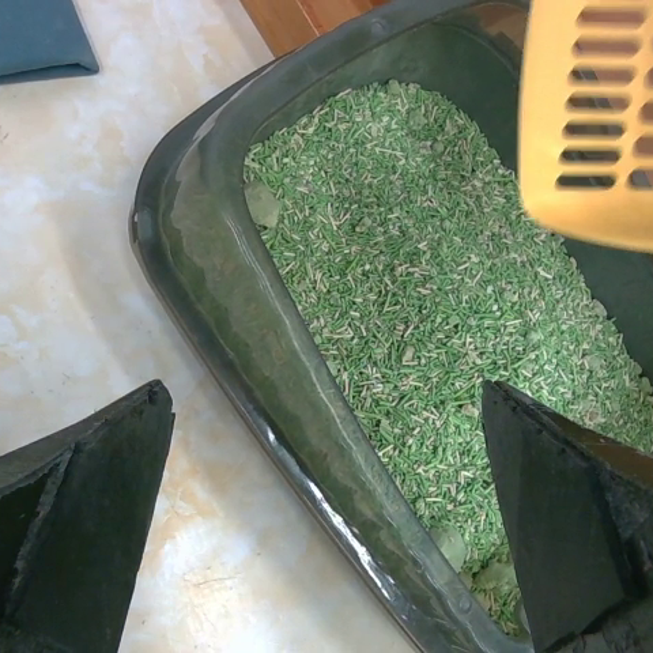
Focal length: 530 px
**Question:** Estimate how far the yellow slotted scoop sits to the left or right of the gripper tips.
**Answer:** Right 9.8 cm

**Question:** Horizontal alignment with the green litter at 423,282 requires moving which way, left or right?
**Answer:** Right

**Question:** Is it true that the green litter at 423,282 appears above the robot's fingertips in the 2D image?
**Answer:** Yes

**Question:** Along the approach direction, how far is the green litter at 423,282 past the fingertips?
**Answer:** About 13.7 cm

